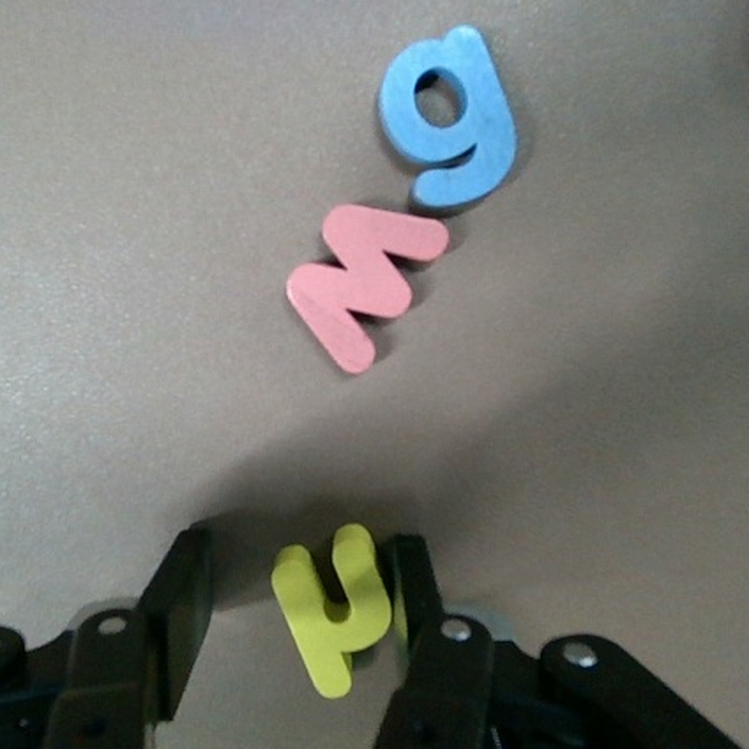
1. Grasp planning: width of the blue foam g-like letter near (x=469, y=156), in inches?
0.9
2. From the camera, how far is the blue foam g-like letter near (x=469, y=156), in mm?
142
